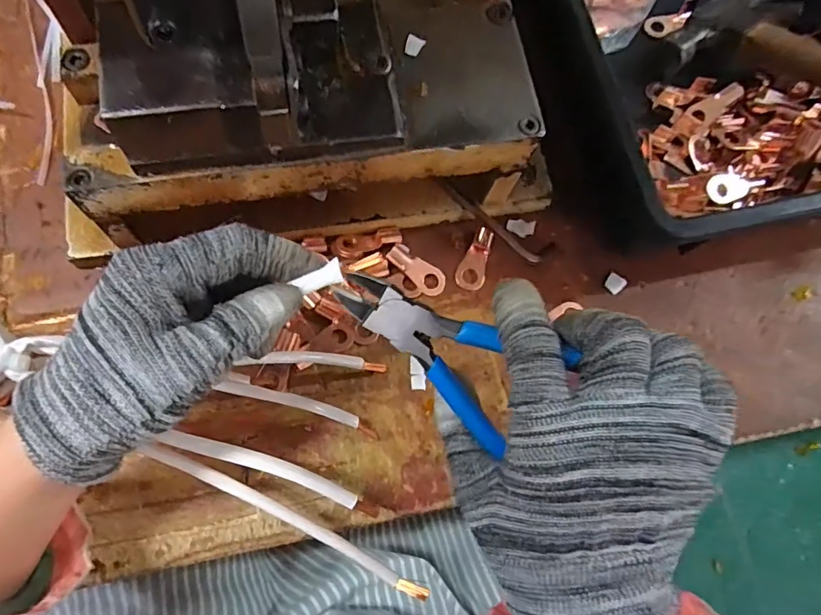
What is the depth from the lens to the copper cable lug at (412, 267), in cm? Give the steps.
Opposite edges: (386, 253), (443, 291)
Actual size across the view ~ 4.4 cm
Size in pixels = sqrt((443 - 386)**2 + (291 - 253)**2) = 69 px
Focal length ~ 510 px
Depth = focal length * actual size / size in pixels = 510 * 4.4 / 69 = 32.5 cm
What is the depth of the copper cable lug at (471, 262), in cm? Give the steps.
Opposite edges: (480, 227), (467, 291)
Actual size across the view ~ 4.3 cm
Size in pixels = sqrt((480 - 467)**2 + (291 - 227)**2) = 65 px
Depth = focal length * actual size / size in pixels = 510 * 4.3 / 65 = 33.7 cm
